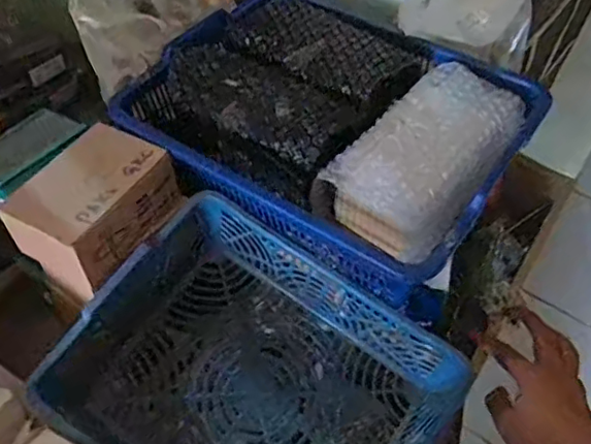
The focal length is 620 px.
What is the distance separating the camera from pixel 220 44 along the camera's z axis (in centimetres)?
60.5

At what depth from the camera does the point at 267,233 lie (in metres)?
0.56

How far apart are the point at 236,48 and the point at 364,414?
36.7 cm

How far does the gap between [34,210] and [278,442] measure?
0.28 metres

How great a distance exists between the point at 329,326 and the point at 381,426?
10.0 centimetres

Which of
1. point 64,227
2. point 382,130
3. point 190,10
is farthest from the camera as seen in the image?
point 190,10

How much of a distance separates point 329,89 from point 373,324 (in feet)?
0.71

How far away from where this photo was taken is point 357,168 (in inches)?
19.93

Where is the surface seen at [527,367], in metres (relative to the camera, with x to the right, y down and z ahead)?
(0.198, 0.124, 0.524)

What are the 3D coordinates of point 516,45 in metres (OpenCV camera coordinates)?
(0.223, -0.178, 0.612)

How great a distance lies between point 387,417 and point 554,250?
129.5 centimetres

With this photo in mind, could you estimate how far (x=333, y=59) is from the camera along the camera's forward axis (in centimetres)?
58.5

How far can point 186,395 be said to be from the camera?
554mm

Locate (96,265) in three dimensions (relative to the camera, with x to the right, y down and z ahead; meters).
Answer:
(-0.161, 0.035, 0.505)

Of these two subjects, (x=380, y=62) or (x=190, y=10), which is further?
(x=190, y=10)

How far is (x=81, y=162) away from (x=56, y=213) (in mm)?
55

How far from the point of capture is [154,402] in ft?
1.78

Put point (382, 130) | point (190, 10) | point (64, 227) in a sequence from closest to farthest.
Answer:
1. point (64, 227)
2. point (382, 130)
3. point (190, 10)

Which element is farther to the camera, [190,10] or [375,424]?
[190,10]

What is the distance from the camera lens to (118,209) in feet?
1.65

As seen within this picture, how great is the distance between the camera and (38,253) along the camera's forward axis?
51.5 cm

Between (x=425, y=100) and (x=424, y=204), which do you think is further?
(x=425, y=100)

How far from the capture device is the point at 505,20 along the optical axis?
596mm
